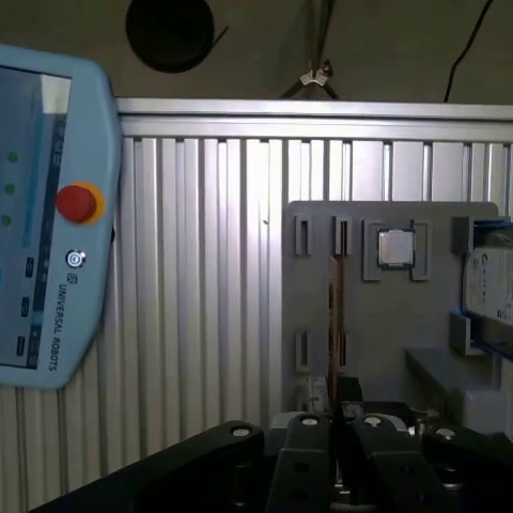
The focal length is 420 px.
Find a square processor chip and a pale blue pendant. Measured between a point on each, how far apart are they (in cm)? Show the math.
Square processor chip: pixel (393, 249), depth ≈ 39.5 cm
Pale blue pendant: pixel (6, 214), depth ≈ 36.7 cm
Offset in the image plane ≈ 34.7 cm
Depth offset = 39.5 − 36.7 = 2.8 cm
Total distance = √(offset in the image plane² + depth offset²) = √(34.7² + 2.8²) = 34.8 cm
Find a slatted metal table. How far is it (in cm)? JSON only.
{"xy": [200, 268], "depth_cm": 40.7}
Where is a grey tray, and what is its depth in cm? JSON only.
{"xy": [402, 322], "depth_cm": 41.2}
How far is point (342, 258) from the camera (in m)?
0.40
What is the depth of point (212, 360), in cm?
41.2
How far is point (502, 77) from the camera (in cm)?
123.9
